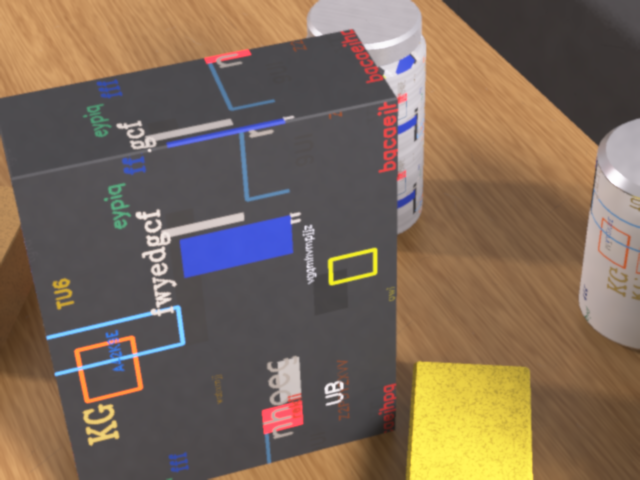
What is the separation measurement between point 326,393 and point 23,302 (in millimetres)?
213

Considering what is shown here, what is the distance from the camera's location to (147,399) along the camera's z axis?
0.635m

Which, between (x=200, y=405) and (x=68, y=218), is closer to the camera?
(x=68, y=218)

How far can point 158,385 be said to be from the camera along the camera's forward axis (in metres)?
0.631

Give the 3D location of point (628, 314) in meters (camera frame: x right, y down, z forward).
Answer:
(0.164, 0.040, 0.726)

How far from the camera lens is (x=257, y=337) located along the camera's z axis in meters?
0.632

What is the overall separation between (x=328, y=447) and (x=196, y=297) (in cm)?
13.6

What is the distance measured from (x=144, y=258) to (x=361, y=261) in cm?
10.2

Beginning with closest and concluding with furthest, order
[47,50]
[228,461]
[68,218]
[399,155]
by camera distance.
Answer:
[68,218] → [228,461] → [399,155] → [47,50]

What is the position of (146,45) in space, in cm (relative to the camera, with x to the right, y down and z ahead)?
(-12.7, -14.2, 99.4)

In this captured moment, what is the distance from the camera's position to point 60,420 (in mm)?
718

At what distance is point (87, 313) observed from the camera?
591 millimetres

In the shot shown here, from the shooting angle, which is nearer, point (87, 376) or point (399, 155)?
point (87, 376)

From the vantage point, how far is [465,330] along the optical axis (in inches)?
29.91

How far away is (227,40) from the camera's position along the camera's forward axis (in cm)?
99.5

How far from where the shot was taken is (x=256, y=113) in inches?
22.19

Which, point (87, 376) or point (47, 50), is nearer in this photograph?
point (87, 376)

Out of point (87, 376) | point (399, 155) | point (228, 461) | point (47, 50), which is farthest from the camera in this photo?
point (47, 50)

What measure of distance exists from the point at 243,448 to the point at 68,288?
0.479ft

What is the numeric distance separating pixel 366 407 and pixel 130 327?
5.63 inches

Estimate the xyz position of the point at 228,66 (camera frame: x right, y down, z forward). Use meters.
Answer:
(-0.040, -0.075, 0.591)

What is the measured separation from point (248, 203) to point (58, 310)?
0.308ft

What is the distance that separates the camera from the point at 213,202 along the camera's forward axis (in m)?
0.574
